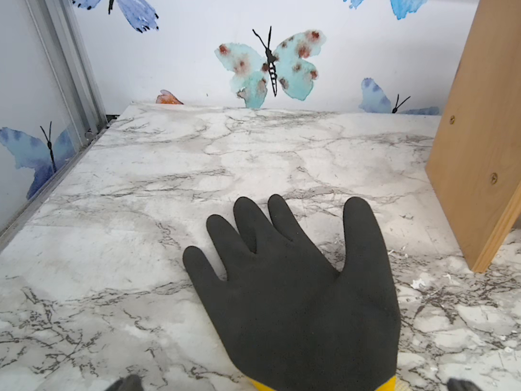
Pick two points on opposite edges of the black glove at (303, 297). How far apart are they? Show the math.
True size ~ 11.8 cm
Edges: (220, 337), (388, 257)
Apparent size = sqrt((388 - 220)**2 + (337 - 257)**2) = 186 px
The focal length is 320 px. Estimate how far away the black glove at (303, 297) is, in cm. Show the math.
Depth = focal length * true size / apparent size = 320 * 11.8 / 186 = 20.3 cm
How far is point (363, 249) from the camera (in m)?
0.22
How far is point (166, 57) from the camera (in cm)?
44.5
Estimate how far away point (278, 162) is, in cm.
37.4
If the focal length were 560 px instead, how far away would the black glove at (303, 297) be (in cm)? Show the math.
Depth = focal length * true size / apparent size = 560 * 11.8 / 186 = 35.5 cm
